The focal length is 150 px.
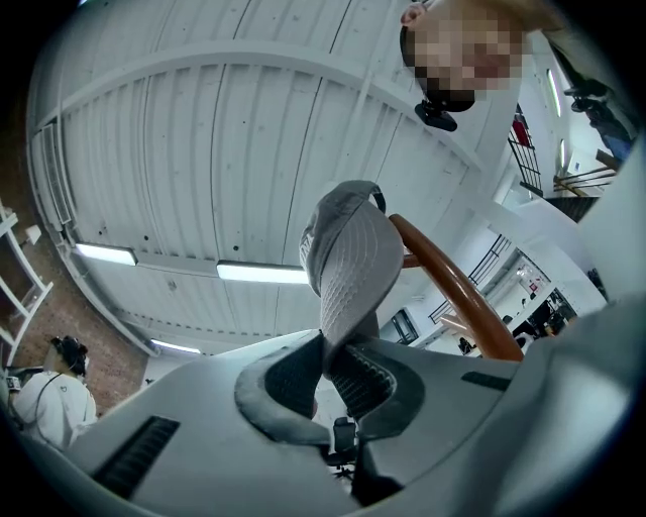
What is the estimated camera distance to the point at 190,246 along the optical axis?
1.388 metres

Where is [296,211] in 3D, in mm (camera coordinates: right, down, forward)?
(-242, -434, 1404)

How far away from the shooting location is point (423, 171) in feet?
4.328

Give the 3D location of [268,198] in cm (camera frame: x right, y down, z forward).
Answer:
(-47.4, -53.0, 128.3)

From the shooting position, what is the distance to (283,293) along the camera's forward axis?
209.9cm

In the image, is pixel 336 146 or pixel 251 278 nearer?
pixel 336 146

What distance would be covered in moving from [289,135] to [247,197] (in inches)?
24.77

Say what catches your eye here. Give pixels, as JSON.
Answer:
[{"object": "brown coat stand pole", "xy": [454, 294]}, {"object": "grey cap fabric", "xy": [348, 264]}]

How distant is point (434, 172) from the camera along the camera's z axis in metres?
1.334

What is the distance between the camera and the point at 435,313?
209.98 inches

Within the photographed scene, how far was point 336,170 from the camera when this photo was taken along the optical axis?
1.229 m

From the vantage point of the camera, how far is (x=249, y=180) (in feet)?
3.774

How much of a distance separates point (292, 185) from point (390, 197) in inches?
39.40

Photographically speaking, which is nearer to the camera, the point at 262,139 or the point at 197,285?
the point at 262,139

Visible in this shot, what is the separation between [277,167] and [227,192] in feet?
1.624

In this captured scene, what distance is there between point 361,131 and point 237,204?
1.262m

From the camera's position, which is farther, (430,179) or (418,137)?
(430,179)

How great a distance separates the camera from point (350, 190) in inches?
5.61
